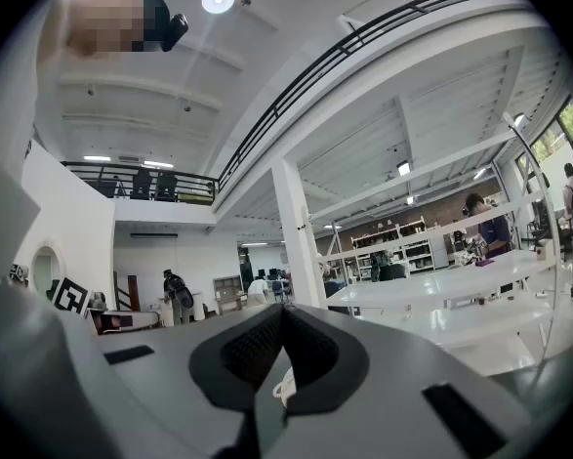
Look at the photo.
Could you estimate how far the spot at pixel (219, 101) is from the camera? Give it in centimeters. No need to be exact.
Approximately 351 cm
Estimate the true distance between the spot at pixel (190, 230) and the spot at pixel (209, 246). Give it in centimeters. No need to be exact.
Approximately 75 cm
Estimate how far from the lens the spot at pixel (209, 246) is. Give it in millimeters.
Approximately 4257 mm
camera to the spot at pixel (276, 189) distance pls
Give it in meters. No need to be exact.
Approximately 1.70 m
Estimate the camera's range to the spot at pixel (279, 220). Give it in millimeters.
Approximately 4839 mm
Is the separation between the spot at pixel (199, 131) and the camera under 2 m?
No
